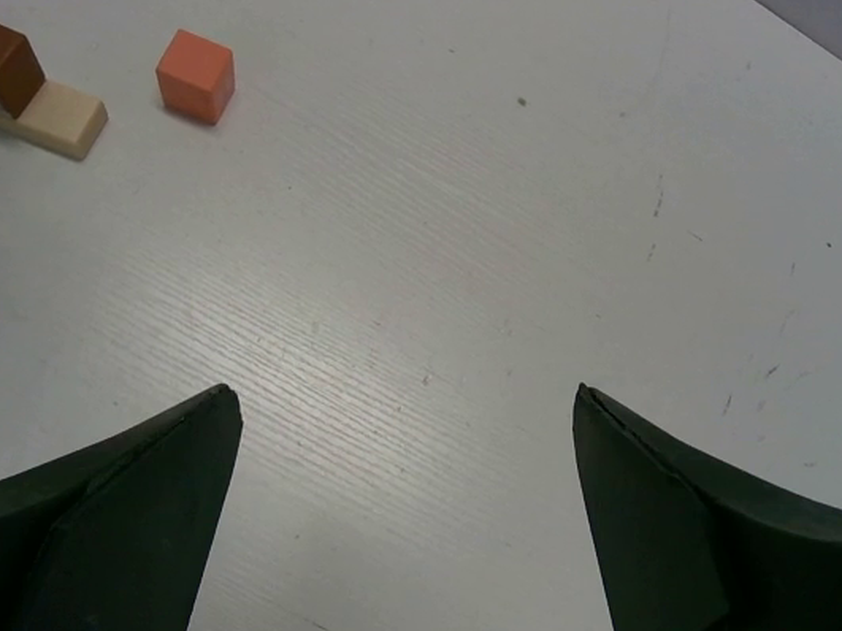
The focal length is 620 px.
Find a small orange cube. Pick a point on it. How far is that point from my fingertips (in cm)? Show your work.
Where the fingertips would meet: at (405, 402), depth ≈ 14.9 cm
Small orange cube: at (197, 65), depth ≈ 31.7 cm
Forward = object depth - fingertip depth = 31.7 - 14.9 = 16.8 cm
Right of the fingertips ≈ -11.4 cm
Down from the fingertips ≈ -15.4 cm
Straight-line distance = √(forward² + right² + down²) = √(16.8² + (-11.4)² + (-15.4)²) = 25.5 cm
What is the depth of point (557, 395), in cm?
34.7
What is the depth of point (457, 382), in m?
0.334
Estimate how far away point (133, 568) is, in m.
0.098
